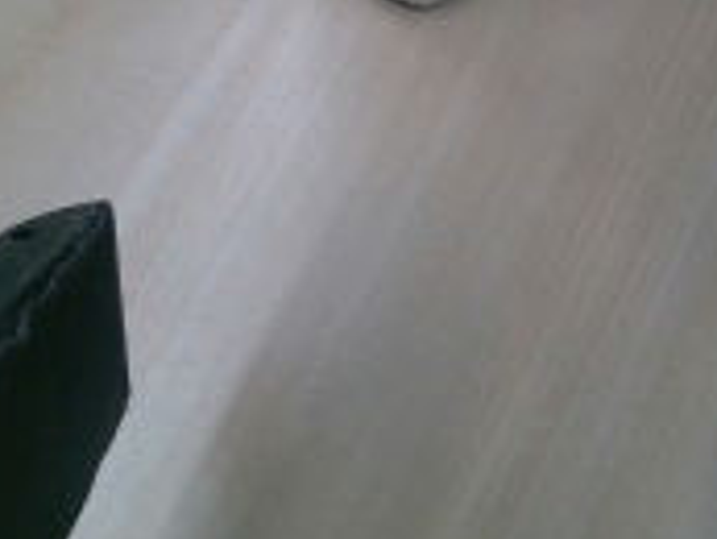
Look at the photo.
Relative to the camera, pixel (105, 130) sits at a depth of 0.15 metres.
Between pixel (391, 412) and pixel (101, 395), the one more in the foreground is pixel (101, 395).
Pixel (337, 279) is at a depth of 0.15 metres.
